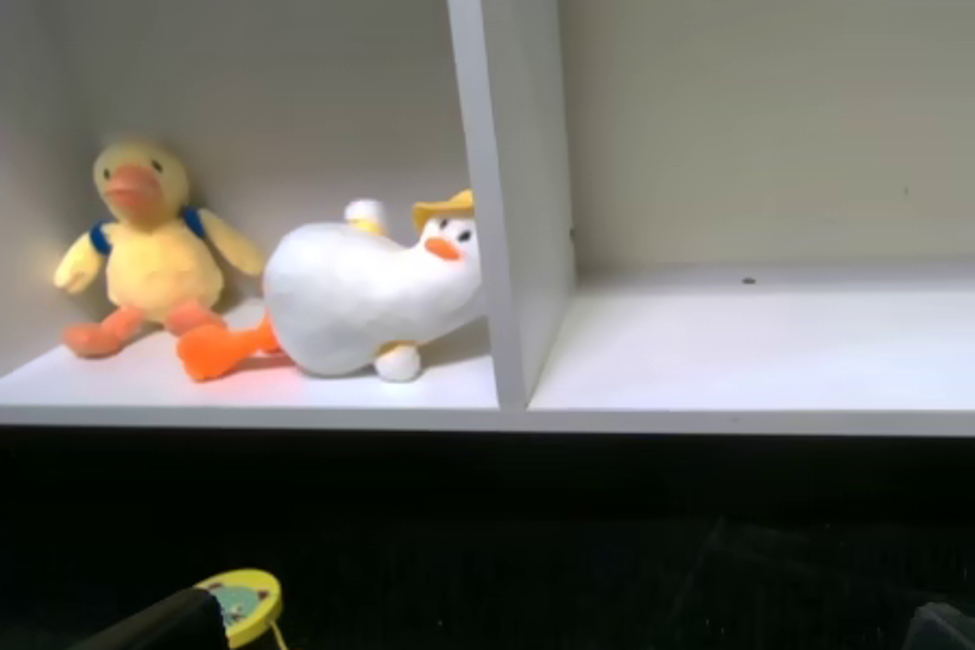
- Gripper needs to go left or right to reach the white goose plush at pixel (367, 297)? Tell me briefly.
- Left, I think.
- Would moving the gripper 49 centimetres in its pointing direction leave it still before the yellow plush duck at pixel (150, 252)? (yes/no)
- no
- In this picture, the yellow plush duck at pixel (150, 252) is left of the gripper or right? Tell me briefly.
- The yellow plush duck at pixel (150, 252)? left.
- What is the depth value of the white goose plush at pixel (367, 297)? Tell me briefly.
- Depth: 33.3 centimetres.
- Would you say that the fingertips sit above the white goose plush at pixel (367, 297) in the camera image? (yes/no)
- No.
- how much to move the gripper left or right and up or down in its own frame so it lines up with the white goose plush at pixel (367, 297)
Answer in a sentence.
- Move the gripper 9.7 centimetres to the left and 4.6 centimetres down.
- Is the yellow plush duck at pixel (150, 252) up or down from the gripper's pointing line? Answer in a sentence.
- It's down.
